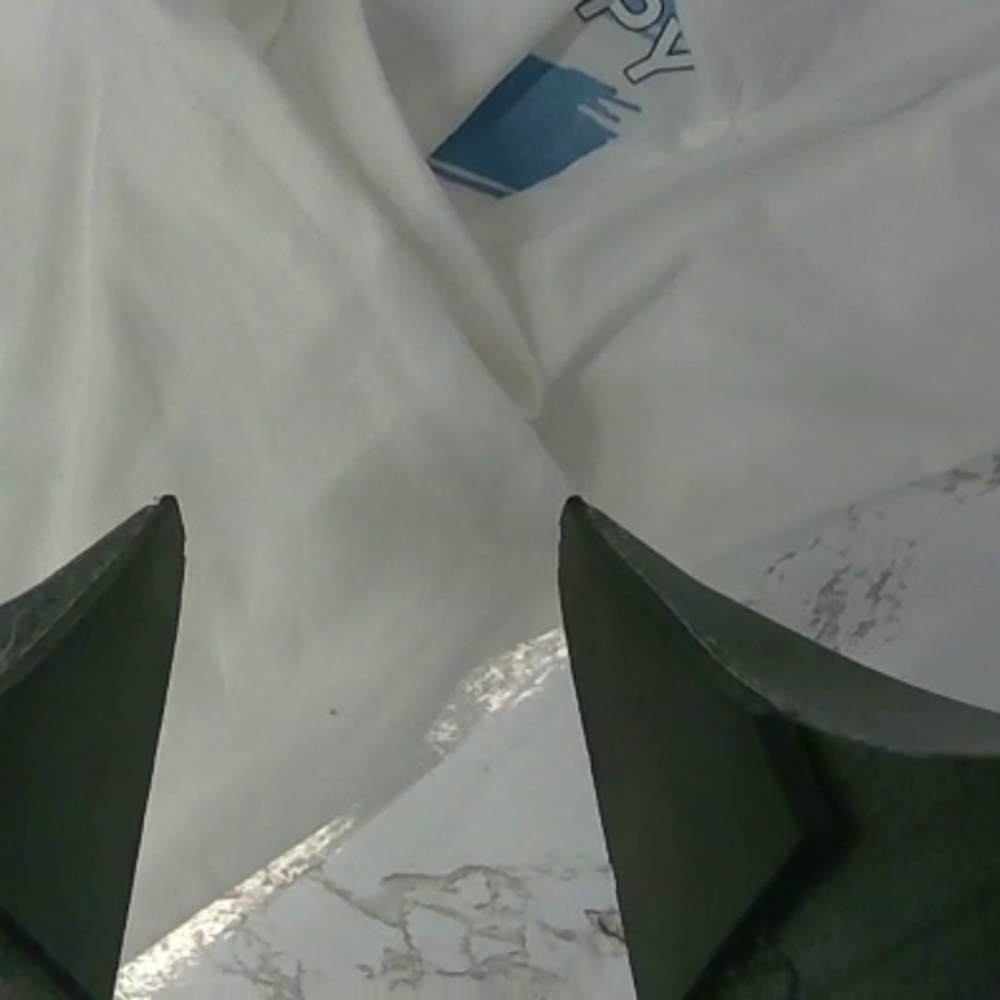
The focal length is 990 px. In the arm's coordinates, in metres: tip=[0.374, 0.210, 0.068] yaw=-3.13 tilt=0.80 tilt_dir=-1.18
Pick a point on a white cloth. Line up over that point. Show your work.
White cloth: pixel (92, 236)
Going straight down, the gripper lands at: (419, 498)
Error right in the image ≈ -0.061 m
Error up in the image ≈ 0.046 m
Image right, in the arm's axes = (cos(yaw), sin(yaw)) = (cos(-3.13), sin(-3.13)) = (-1.000, -0.012)
Image up, in the arm's axes = (-sin(yaw), cos(yaw)) = (0.012, -1.000)
Move = error right × image right + error up × image up = -0.061 × (-1.000, -0.012) + 0.046 × (0.012, -1.000) = (0.062, -0.045) m
Target = tip + move = (0.374, 0.210) + (0.062, -0.045) = (0.436, 0.165) m
Distance to move = √(0.062² + (-0.045)²) = 0.077 m
Lined up to begin with (within 0.02 m)? 0.077 ≥ 0.02, so no
